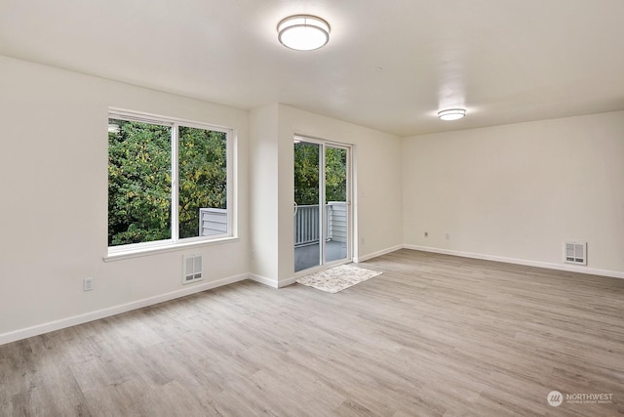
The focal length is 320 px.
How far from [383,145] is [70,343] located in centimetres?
555

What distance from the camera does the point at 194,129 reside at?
13.4ft

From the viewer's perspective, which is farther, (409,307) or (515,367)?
(409,307)

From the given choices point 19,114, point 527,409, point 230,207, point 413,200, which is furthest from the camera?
point 413,200

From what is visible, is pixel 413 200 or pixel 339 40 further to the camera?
pixel 413 200

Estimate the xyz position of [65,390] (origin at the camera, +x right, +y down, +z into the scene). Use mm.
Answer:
(-1637, 1206, 2096)

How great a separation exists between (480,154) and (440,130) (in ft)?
2.81

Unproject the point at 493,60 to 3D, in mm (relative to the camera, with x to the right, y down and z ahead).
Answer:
(1597, -1302, 2770)

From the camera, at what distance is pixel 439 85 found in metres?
3.43

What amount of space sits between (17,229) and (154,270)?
1.27m

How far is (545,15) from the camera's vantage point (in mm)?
2055

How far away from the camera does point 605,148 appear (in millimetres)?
4652

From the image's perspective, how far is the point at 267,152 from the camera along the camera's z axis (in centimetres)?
428

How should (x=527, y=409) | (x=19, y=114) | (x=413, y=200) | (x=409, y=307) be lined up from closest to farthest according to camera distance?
(x=527, y=409)
(x=19, y=114)
(x=409, y=307)
(x=413, y=200)

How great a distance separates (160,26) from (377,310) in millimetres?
3215

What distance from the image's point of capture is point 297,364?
239 centimetres

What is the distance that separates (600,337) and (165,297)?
4362 millimetres

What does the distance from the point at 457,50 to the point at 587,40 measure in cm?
92

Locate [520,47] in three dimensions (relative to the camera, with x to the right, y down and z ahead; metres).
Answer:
(1.67, -1.29, 2.52)

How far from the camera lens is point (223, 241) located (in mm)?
4289

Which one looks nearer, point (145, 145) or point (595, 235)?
point (145, 145)

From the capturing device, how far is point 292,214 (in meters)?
4.39

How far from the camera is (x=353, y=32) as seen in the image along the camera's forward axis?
89.4 inches
